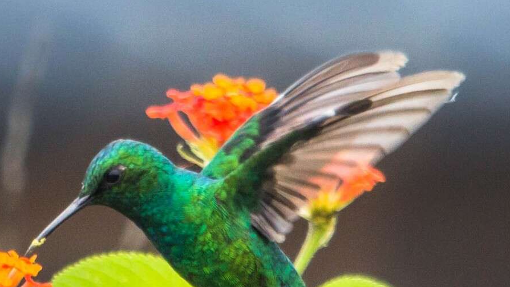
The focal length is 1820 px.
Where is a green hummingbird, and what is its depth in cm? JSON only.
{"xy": [263, 181], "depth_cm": 46.2}
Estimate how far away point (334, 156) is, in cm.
44.9
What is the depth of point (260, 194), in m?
0.466
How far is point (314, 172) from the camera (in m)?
0.454
